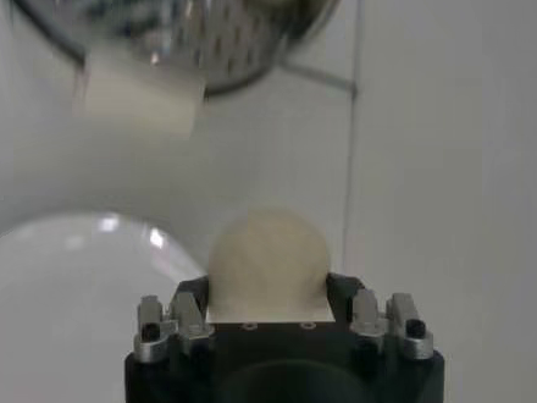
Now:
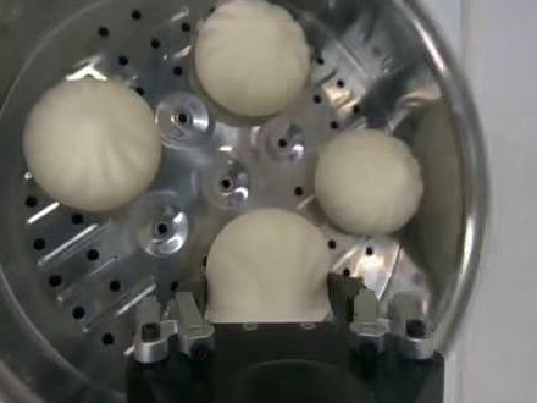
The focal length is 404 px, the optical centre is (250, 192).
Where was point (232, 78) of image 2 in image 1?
out of view
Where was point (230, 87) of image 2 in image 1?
out of view
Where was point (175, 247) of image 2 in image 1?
out of view
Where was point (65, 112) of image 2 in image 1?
out of view
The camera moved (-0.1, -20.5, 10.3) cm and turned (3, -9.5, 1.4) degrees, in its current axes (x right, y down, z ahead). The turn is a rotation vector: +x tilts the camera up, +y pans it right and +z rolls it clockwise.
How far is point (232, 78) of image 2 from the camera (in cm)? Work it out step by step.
Same point in image 1: out of view, so can't triangulate
Depth ≈ 26.2 cm
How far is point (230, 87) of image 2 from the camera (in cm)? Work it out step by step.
Same point in image 1: out of view, so can't triangulate
Depth ≈ 26.5 cm
